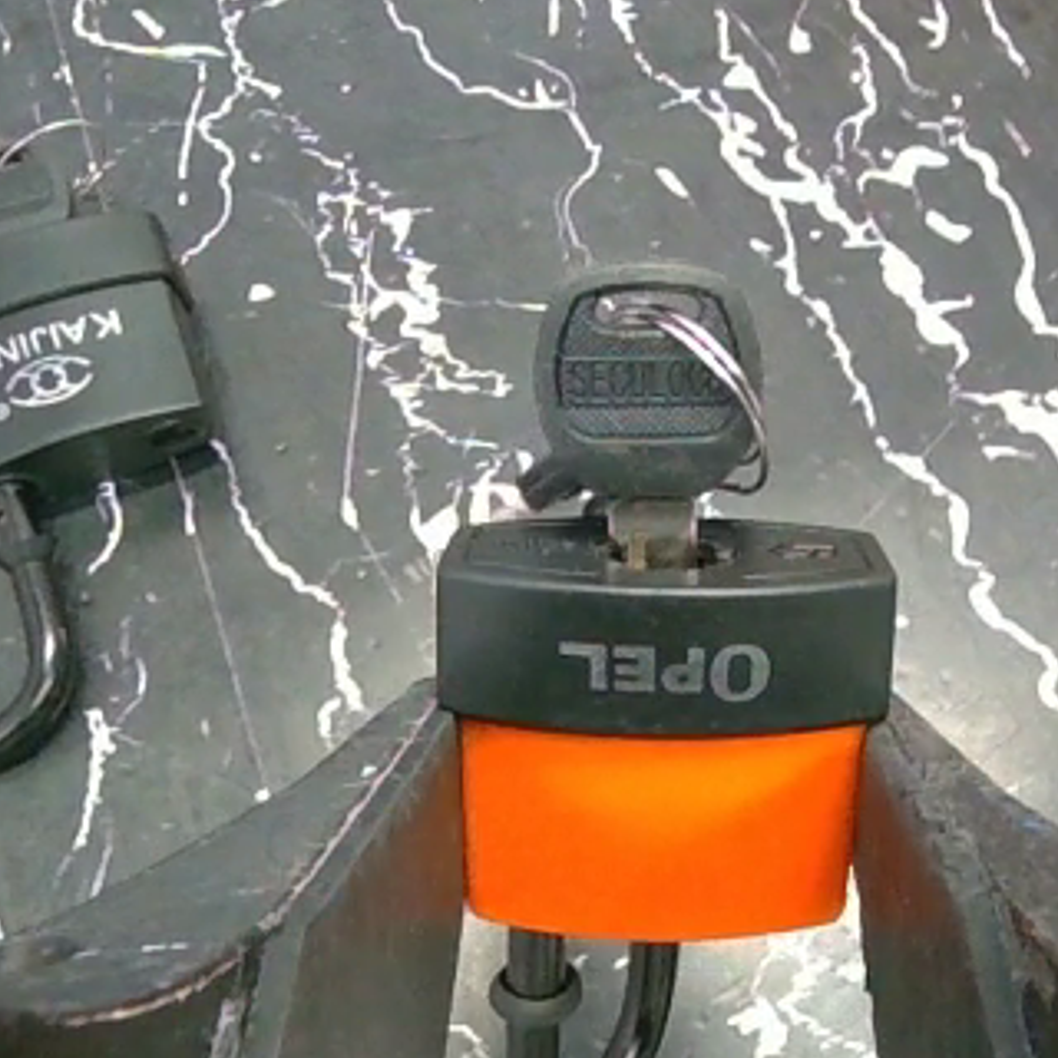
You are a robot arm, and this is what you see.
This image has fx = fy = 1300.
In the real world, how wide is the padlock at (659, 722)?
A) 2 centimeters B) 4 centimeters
B)
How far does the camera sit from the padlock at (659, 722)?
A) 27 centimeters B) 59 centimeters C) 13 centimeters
C)
